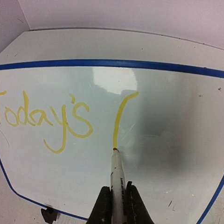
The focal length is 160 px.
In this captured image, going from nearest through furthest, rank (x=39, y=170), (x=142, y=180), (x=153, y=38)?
(x=142, y=180), (x=39, y=170), (x=153, y=38)

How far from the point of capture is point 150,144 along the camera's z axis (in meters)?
0.136

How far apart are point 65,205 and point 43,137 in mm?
113

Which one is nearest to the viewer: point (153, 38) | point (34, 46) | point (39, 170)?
point (39, 170)

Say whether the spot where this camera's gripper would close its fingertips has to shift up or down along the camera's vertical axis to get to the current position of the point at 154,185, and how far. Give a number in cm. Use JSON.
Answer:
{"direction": "down", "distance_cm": 2.5}

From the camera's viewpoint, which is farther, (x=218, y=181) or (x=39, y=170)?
(x=39, y=170)

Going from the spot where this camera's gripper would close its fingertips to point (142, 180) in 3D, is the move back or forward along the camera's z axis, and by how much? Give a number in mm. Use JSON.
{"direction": "forward", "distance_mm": 59}

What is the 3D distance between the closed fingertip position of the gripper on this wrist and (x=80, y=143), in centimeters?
7.1

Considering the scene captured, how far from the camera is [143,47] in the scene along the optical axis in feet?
1.473

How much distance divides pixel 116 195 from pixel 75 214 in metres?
0.171

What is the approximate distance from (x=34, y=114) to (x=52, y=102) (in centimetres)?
2.8

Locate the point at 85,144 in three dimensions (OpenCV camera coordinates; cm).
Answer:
(-2.5, 3.1, 15.0)

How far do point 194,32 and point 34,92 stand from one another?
0.536m

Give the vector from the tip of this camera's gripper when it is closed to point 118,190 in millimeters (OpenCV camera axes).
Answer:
(-2, -6, -8)

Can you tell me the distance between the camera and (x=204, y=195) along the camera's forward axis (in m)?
0.145

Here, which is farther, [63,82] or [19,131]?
[19,131]

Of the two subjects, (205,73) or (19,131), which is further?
(19,131)

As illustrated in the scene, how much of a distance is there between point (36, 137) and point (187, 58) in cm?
41.9

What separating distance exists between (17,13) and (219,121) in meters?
0.947

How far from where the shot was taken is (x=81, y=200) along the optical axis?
0.605ft

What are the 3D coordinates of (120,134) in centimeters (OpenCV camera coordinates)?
(0.7, 2.0, 13.9)

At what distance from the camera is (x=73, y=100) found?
0.136 meters

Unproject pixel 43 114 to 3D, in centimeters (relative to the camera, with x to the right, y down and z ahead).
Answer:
(-6.8, 0.2, 14.8)

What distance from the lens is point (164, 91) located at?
117 millimetres

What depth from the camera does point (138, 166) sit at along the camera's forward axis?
14.7 centimetres

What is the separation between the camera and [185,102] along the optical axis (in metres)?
0.116

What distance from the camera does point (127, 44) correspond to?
0.468m
